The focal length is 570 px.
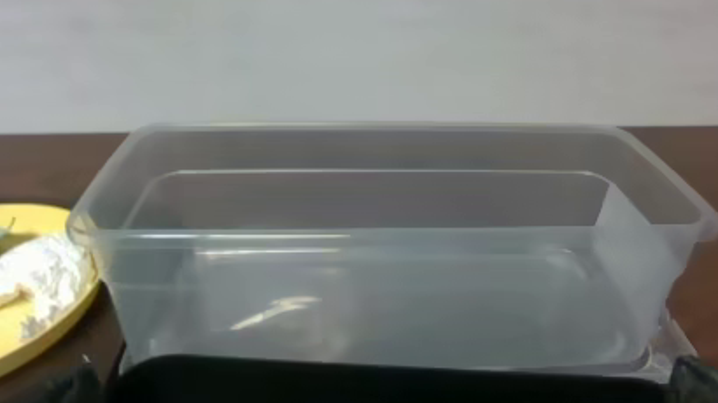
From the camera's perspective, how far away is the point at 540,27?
0.570 metres

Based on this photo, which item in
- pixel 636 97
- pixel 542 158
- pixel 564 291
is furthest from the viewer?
pixel 636 97

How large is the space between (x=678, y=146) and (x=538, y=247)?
1.346 feet

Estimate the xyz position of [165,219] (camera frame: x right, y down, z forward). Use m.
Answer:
(-0.120, 0.012, 0.357)

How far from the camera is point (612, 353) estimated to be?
12.13 inches

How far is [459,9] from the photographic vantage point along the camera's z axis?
557 mm

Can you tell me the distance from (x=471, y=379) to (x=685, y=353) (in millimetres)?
141

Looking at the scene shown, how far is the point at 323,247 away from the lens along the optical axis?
0.265 m

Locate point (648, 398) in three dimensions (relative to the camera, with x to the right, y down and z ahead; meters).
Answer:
(0.134, 0.091, 0.257)

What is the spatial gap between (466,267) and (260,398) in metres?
0.119

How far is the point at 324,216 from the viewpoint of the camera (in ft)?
1.283

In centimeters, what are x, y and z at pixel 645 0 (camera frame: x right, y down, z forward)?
(28.8, -20.2, 56.1)

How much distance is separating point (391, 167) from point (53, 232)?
24.8 centimetres

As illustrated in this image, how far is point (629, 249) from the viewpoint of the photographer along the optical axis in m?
0.275

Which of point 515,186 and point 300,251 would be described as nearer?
point 300,251

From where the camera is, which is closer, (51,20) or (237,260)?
(237,260)

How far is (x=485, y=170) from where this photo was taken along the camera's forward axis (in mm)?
378

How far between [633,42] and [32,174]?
605mm

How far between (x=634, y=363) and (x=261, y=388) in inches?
7.95

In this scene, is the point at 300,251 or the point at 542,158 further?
the point at 542,158

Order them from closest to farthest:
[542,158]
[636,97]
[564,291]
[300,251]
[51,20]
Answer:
[300,251] → [564,291] → [542,158] → [51,20] → [636,97]

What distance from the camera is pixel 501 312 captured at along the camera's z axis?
291 mm

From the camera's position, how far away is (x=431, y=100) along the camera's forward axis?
0.604 m
